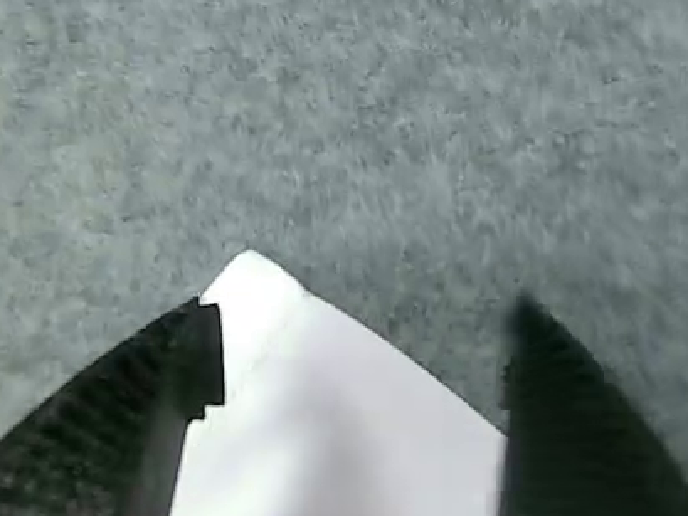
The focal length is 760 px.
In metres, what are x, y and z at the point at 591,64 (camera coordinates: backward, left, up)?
(-0.148, -0.046, 0.037)

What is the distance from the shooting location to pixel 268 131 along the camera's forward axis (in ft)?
0.514

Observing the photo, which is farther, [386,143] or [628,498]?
[386,143]

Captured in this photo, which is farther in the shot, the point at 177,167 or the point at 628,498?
the point at 177,167

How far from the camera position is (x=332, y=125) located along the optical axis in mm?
154

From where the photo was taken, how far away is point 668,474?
0.096 meters

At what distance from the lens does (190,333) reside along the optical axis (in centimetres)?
12.5

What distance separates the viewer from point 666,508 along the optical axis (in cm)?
9.0

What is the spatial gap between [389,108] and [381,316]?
0.042 meters

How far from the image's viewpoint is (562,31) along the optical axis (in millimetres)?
150

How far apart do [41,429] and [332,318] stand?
6.0 cm

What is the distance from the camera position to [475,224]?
146mm

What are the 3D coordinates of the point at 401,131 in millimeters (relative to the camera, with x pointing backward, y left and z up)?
(-152, -11, 25)

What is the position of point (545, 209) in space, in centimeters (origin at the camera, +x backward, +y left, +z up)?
(-14.5, -3.7, 0.9)

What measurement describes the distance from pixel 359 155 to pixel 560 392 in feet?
0.205

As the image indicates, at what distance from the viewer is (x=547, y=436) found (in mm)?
102

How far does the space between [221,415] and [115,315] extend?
0.113ft

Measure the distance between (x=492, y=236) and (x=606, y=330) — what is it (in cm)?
2.5

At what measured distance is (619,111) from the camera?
0.145 m

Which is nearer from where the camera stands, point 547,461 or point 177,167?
point 547,461

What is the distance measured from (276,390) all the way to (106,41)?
0.089 metres
